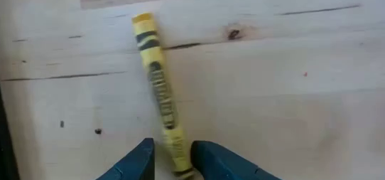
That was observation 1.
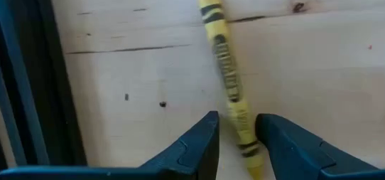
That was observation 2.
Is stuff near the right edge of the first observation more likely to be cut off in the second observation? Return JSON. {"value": "yes"}
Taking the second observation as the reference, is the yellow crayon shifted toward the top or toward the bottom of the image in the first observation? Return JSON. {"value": "toward the bottom"}
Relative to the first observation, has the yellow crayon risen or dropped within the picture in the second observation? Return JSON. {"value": "risen"}
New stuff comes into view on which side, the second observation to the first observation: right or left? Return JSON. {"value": "right"}
